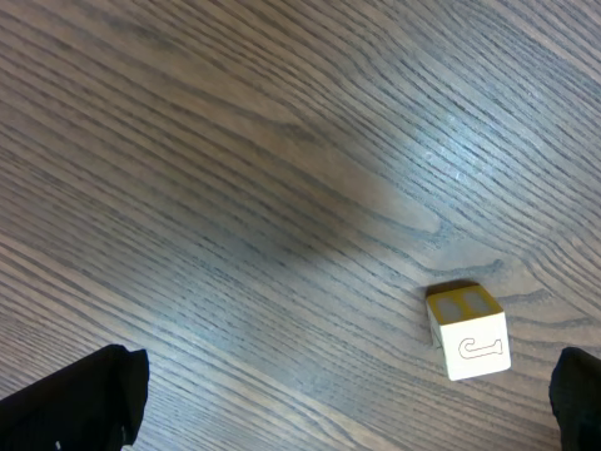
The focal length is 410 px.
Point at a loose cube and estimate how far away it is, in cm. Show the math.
Pixel: (471, 335)
Opposite edges: (460, 281), (477, 376)
Apparent span = sqrt((477 - 460)^2 + (376 - 281)^2) = 97 px
Real span ≈ 4.6 cm
Depth = focal length * real span / apparent span = 410 * 4.6 / 97 = 19.4 cm
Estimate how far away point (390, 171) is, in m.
0.191
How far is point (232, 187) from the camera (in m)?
0.192
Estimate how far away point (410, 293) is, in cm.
20.9
